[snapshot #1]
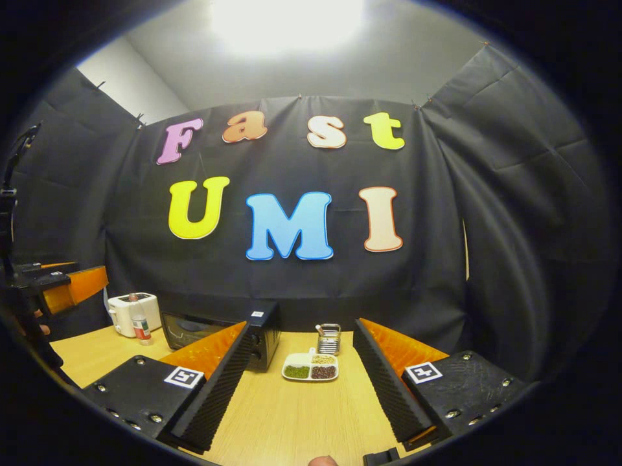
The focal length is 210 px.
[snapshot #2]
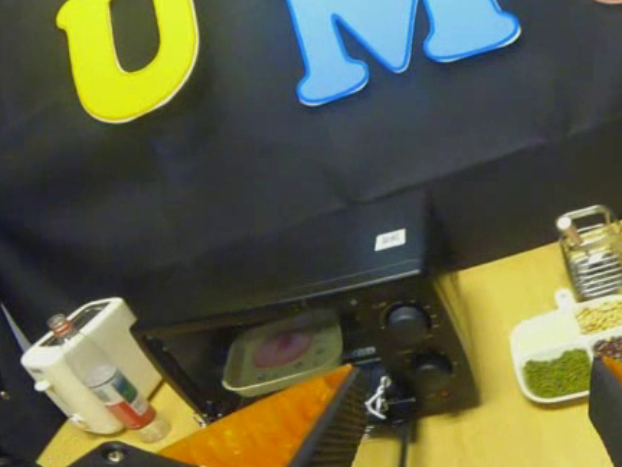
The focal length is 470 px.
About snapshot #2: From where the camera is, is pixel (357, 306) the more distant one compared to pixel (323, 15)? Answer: No
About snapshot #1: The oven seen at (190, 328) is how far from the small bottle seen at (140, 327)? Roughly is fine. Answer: 24 centimetres
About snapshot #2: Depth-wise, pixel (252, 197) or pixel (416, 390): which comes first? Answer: Pixel (416, 390)
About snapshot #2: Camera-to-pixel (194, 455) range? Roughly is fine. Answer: 10 centimetres
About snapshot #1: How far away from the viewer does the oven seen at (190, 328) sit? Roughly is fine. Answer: 44 centimetres
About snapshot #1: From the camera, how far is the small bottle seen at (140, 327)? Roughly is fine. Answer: 44 centimetres
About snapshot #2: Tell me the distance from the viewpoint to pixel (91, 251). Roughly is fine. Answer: 88 centimetres
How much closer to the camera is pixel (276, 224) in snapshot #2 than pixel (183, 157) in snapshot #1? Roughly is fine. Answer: 12 centimetres
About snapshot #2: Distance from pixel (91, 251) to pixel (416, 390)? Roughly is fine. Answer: 73 centimetres
